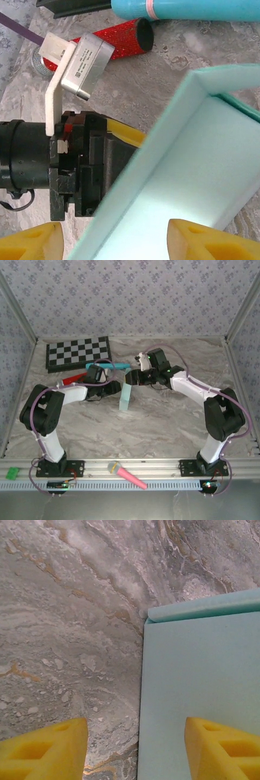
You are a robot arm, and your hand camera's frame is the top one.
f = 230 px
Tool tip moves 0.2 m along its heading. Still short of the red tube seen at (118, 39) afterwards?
yes
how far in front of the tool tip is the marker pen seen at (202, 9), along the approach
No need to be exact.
19 cm
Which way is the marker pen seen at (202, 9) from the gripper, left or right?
right
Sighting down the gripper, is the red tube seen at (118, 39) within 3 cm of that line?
no
